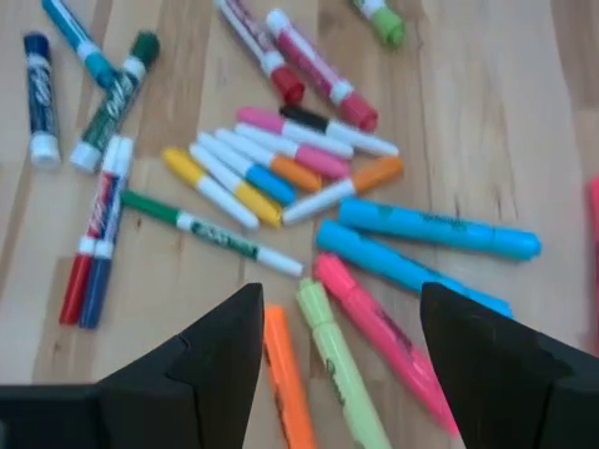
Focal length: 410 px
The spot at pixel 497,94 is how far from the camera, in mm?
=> 283 mm
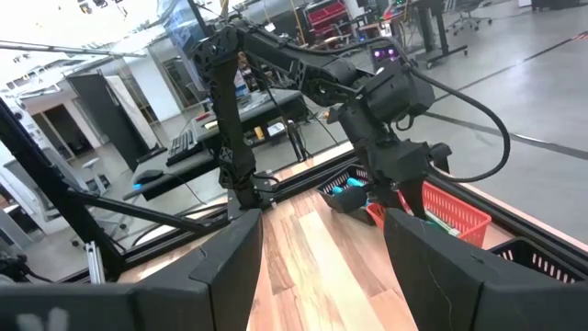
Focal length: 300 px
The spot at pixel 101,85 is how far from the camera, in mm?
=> 3470 mm
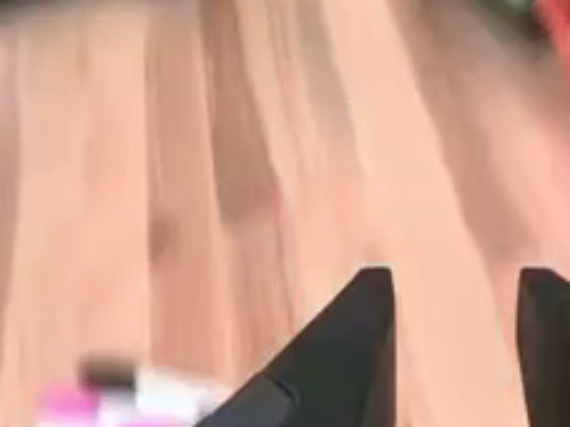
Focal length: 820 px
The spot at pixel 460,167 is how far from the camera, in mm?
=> 438 mm
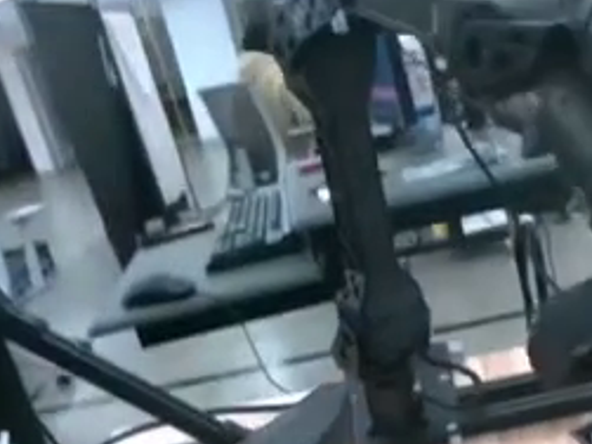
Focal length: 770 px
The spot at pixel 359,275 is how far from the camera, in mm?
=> 685 mm
